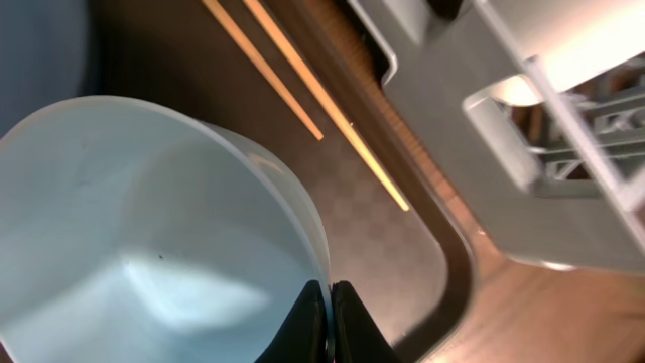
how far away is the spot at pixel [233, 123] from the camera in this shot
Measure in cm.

20.0cm

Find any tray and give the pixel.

[383, 242]

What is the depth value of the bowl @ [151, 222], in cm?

13.2cm

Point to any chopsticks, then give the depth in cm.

[264, 69], 20.1cm

